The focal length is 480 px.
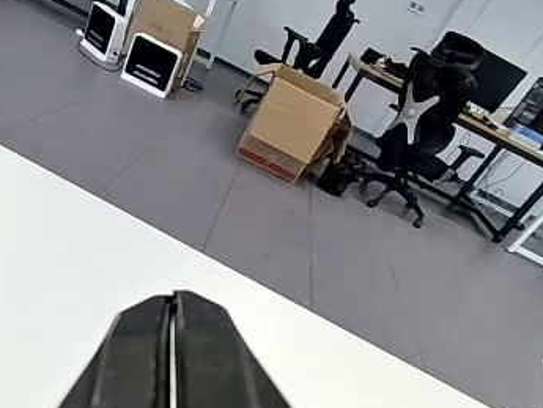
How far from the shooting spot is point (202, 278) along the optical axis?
14.15 inches

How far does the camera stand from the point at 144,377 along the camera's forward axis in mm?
64

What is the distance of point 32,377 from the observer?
0.706ft

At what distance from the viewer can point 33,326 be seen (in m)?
0.242

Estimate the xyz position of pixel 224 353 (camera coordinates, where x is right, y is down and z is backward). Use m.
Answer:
(-0.007, 0.022, -0.069)

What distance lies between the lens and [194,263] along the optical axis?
0.372 m

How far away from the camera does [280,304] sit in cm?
38.4

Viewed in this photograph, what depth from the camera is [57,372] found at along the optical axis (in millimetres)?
226

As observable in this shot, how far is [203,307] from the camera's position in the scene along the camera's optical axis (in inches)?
3.18

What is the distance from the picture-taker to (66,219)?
0.330 meters
